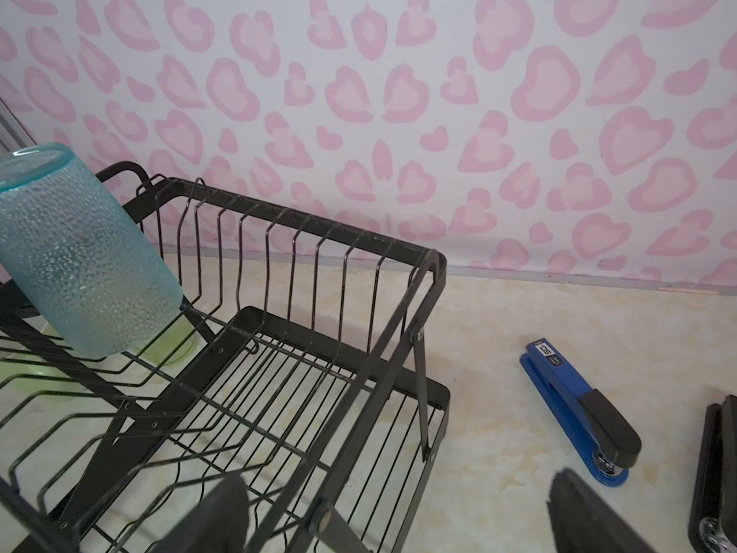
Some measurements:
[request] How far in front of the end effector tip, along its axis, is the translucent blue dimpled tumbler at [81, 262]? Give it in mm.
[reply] 143mm
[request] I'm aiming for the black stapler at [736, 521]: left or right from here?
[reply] Right
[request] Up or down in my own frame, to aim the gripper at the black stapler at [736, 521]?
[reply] Down
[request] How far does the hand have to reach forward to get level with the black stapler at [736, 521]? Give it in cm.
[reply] 11.0cm
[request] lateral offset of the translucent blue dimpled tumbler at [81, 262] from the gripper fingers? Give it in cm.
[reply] Left by 18.9cm
